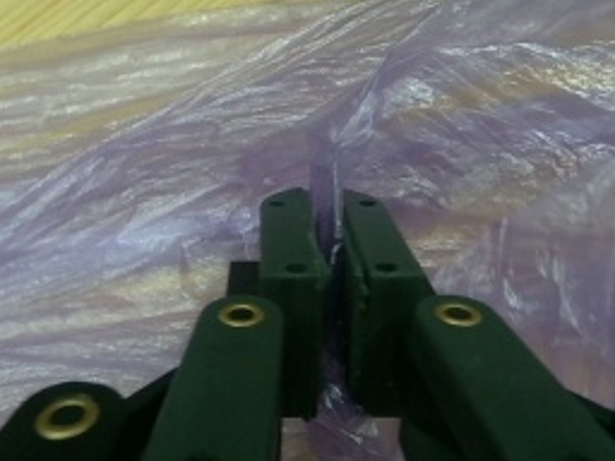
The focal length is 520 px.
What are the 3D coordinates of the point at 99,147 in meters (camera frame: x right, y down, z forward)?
(-0.055, -0.022, 0.135)

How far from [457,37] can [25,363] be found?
142 millimetres

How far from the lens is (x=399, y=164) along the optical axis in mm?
137

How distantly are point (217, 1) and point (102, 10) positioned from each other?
36 millimetres

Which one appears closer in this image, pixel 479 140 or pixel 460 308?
pixel 460 308

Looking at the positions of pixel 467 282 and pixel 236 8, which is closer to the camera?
pixel 467 282

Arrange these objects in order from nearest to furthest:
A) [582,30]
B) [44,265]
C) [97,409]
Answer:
[97,409]
[44,265]
[582,30]

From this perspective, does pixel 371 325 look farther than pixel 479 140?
No

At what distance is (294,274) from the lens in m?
0.08

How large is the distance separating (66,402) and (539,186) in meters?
0.12

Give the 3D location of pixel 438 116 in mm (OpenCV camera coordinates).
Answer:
(34, -30, 139)

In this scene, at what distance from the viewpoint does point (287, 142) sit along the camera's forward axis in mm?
139

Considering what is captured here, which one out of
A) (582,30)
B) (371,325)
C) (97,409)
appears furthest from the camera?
(582,30)

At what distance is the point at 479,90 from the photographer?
0.464 ft

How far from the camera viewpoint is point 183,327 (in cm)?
12.3

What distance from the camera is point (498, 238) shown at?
0.425 feet

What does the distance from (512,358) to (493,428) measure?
14 millimetres

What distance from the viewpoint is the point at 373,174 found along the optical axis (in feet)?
0.45

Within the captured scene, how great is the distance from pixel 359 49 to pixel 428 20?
0.077ft

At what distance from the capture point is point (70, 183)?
132 mm

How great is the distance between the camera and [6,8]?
15.7 cm

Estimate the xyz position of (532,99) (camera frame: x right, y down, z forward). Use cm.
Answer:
(5.9, -3.4, 14.0)
